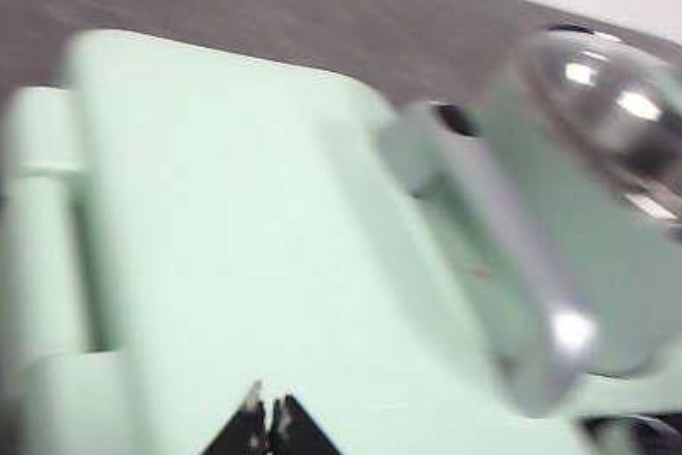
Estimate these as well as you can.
(1) With respect to the gripper, is the lid located on the left or on the right?
Solution: right
(2) Estimate the distance from the camera to the lid. (in m)
Solution: approx. 0.347 m
